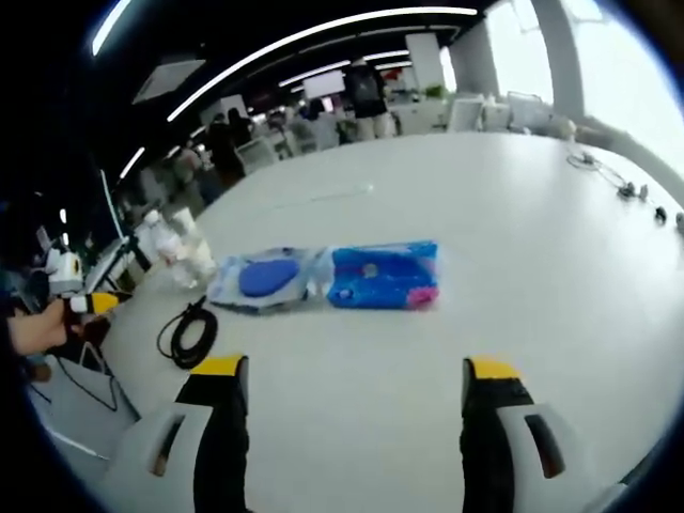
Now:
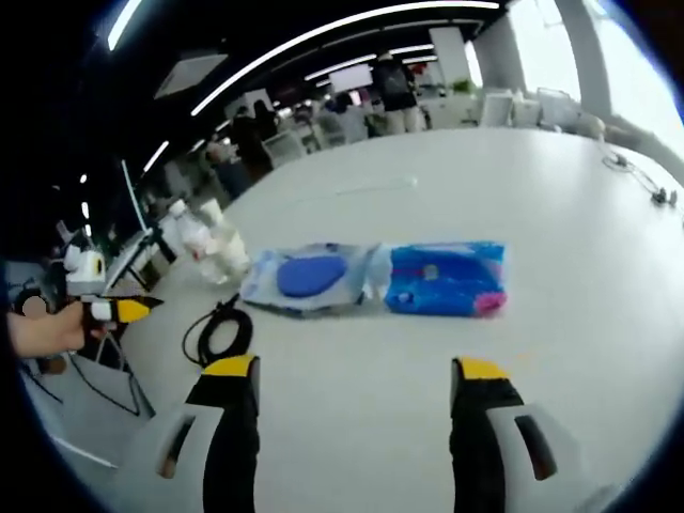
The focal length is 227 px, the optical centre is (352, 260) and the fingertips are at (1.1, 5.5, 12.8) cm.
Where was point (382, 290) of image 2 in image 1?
[325, 287]
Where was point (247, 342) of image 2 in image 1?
[212, 338]
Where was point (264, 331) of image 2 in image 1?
[227, 328]
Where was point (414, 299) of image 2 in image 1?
[353, 295]
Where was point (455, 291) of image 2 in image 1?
[392, 287]
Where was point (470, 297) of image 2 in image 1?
[404, 292]
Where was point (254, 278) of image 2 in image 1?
[220, 281]
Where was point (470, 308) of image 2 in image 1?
[404, 301]
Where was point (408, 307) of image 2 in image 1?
[348, 302]
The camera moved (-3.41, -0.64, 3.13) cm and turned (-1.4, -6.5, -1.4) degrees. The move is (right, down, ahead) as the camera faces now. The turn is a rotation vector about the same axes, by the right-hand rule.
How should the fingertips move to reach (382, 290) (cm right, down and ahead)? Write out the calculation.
Match in image 1: (325, 287)
Lens distortion: small
With the camera's turn undone = (325, 287) rotated by (1.4, 6.5, 1.4) degrees = (350, 281)
Parallax in x = 350 − 382 = -32 px
Pixels from centre = 350 − 352 = -2 px
Depth = (focal length × move right − pixels from centre × move ahead) / parallax = (227 × (-3.41) − (-2) × 3.13) / (-32) = (-774.07 − (-6.26)) / (-32) = -767.81 / (-32) = 24.0 cm
Right of the camera = (x − centre x) × depth / focal length = (382 − 352) × 24.0 / 227 = 3.2 cm
Down from the camera = (y − centre y) × depth / focal length = (290 − 260) × 24.0 / 227 = 3.2 cm
Offset = (right, down, depth) − fingertips = (3.2, 3.2, 24.0) − (1.1, 5.5, 12.8) = (2.1, -2.3, 11.2) cm
Is that point where the fingertips would close? no
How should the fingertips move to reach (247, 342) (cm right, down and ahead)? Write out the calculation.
Match in image 1: (212, 338)
Lens distortion: too large to triangulate
Estimated depth ≈ 25.1 cm
Right of the camera ≈ -13.3 cm
Down from the camera ≈ 10.3 cm
Offset = (right, down, depth) − fingertips = (-13.3, 10.3, 25.1) − (1.1, 5.5, 12.8) = (-14.4, 4.8, 12.3) cm
Is that point where the fingertips would close? no
